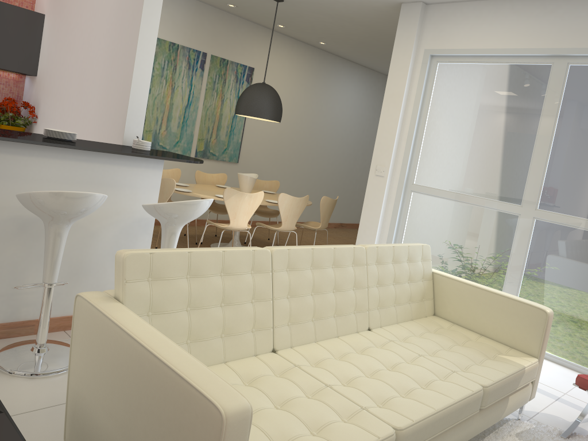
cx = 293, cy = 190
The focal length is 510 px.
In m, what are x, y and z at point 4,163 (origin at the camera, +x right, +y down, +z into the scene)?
(-1.64, -0.15, 2.88)

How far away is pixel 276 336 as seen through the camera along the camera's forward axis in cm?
248

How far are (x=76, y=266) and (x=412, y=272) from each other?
7.24 ft

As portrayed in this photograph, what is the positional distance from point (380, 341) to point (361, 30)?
5.23 metres

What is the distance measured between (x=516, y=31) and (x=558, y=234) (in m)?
1.92

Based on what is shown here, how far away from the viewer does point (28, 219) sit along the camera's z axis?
9.95 feet

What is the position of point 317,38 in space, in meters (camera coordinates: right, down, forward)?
(0.37, -2.42, 8.09)

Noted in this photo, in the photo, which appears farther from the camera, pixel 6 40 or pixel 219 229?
pixel 219 229

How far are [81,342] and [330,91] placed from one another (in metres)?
7.86

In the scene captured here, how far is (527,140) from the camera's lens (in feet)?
15.4

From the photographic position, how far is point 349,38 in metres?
7.73

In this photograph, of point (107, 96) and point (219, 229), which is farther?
point (219, 229)

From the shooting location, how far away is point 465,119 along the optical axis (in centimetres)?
514

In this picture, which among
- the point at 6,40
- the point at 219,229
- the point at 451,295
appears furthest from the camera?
the point at 219,229

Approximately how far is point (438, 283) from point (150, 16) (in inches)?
117

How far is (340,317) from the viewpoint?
112 inches

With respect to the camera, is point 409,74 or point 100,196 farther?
point 409,74

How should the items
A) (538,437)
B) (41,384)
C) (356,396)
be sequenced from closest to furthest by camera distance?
(356,396) → (41,384) → (538,437)

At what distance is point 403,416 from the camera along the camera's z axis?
2079mm

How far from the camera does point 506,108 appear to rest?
485cm

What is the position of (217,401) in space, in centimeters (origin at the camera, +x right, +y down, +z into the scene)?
(-20, 56, 135)

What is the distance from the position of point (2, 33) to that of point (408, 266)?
182 inches

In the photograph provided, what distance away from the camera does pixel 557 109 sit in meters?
4.53
